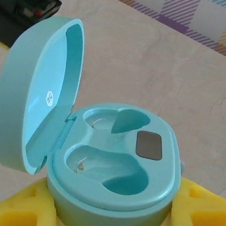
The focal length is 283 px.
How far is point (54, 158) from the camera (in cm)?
8.1
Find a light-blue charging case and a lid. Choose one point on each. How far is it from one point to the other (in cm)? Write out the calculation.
Light-blue charging case: pixel (116, 184), depth ≈ 8.2 cm
Lid: pixel (41, 98), depth ≈ 9.6 cm
Offset in the image plane ≈ 3.5 cm
Depth offset = 9.6 − 8.2 = 1.4 cm
Total distance = √(offset in the image plane² + depth offset²) = √(3.5² + 1.4²) = 3.8 cm
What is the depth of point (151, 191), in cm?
7.1
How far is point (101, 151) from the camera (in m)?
0.088
